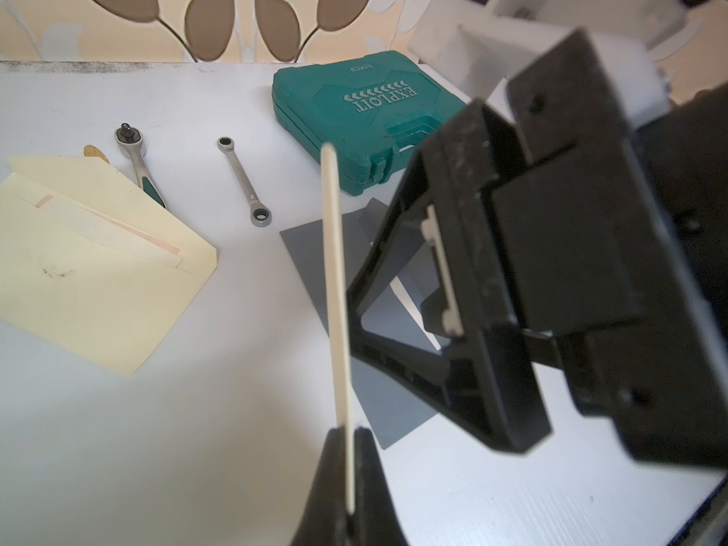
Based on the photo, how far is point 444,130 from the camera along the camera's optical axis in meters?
0.08

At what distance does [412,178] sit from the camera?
0.09m

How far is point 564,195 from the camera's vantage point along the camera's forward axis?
63mm

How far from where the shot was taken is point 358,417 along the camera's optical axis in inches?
9.77

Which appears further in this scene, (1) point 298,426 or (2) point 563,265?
(1) point 298,426

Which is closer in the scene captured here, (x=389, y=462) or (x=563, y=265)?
(x=563, y=265)

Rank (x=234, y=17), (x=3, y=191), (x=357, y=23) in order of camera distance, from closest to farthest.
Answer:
(x=3, y=191)
(x=234, y=17)
(x=357, y=23)

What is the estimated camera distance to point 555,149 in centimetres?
6.5

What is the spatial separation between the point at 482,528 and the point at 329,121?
15.50 inches

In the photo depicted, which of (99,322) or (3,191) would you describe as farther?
(3,191)

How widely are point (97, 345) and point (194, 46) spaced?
0.45 meters

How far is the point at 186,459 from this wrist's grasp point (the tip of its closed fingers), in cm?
17.8

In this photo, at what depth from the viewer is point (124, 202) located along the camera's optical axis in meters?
0.29

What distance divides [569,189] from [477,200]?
0.02m

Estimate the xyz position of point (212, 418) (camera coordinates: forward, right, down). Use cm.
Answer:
(22.2, -11.4, 10.2)

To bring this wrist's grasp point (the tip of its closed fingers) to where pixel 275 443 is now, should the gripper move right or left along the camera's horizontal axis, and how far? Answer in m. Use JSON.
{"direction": "left", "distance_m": 0.062}

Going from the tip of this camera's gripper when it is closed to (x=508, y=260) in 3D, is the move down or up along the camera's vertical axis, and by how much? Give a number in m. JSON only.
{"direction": "up", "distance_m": 0.053}

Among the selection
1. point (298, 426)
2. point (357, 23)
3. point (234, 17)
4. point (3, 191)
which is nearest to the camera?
point (298, 426)

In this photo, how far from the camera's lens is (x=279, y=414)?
235 millimetres

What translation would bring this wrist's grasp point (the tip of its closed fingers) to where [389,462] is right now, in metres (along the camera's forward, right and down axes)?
(0.141, 0.023, 0.087)

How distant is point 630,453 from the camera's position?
58 mm

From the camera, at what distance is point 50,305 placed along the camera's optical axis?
0.23 metres

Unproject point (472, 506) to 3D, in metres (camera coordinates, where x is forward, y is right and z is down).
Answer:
(0.235, 0.082, 0.166)

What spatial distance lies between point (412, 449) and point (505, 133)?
0.773 feet

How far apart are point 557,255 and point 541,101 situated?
0.03 m

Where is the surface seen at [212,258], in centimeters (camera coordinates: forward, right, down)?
(28.8, -14.7, -1.3)

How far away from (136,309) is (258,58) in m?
0.46
